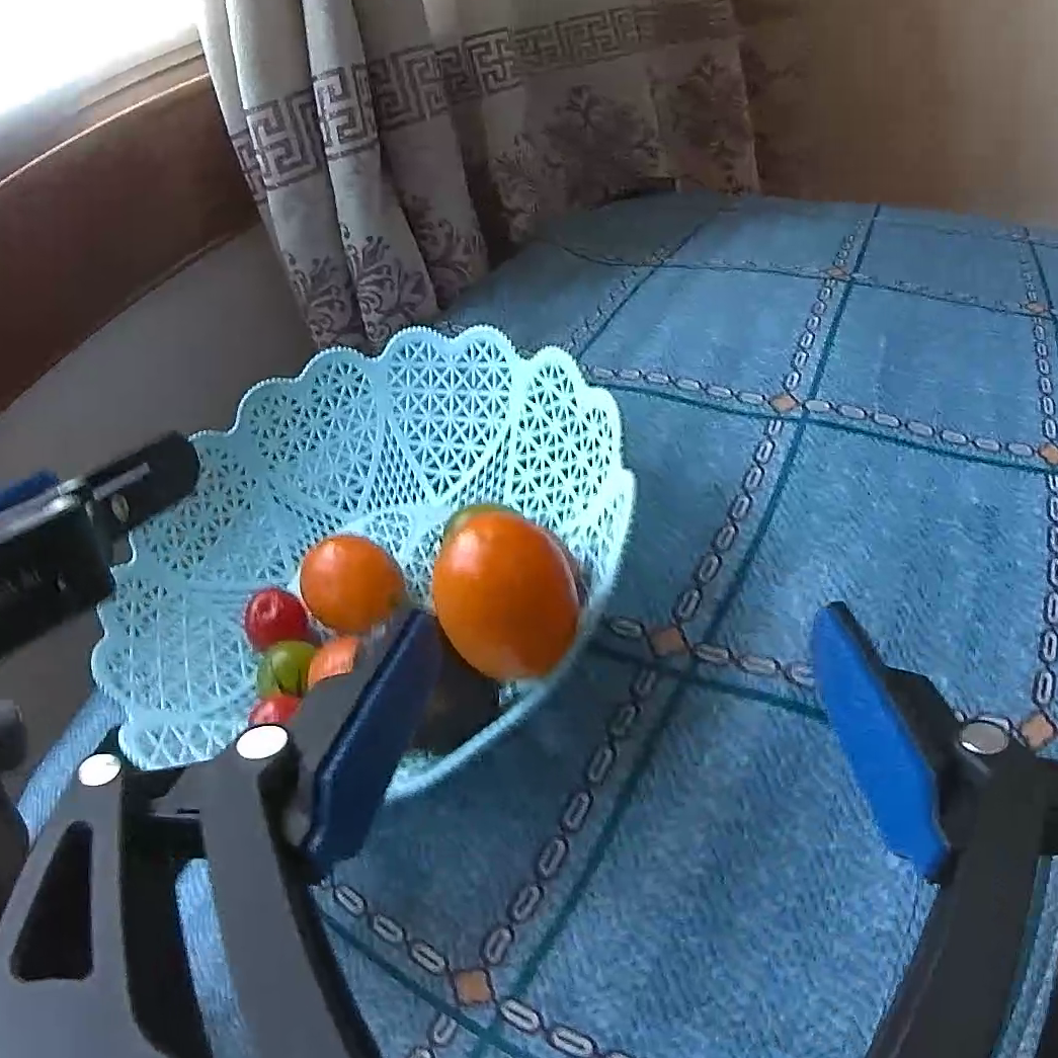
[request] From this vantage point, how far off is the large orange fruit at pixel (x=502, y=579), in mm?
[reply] It's 138 millimeters away.
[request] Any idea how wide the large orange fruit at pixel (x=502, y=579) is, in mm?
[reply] It's about 38 millimeters across.
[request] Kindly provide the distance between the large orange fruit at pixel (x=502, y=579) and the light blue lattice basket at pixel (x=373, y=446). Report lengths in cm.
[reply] About 16.7 centimeters.
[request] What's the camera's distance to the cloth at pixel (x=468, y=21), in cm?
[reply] Its depth is about 35.9 centimeters.
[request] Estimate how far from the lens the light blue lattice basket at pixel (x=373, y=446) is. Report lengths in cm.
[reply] About 27.5 centimeters from the camera.
